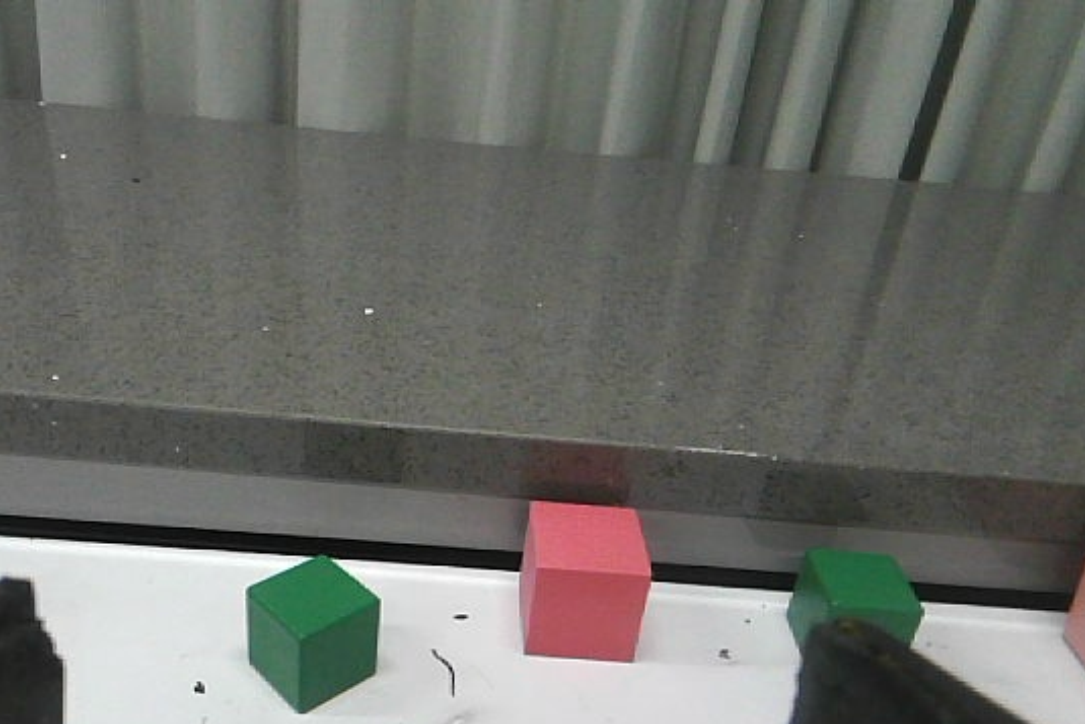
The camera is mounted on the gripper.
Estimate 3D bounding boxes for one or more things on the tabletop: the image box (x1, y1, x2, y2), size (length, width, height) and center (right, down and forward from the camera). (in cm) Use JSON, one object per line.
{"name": "green block", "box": [247, 556, 379, 712], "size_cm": [4.8, 4.7, 4.8], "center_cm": [-11.3, 13.7, 47.2]}

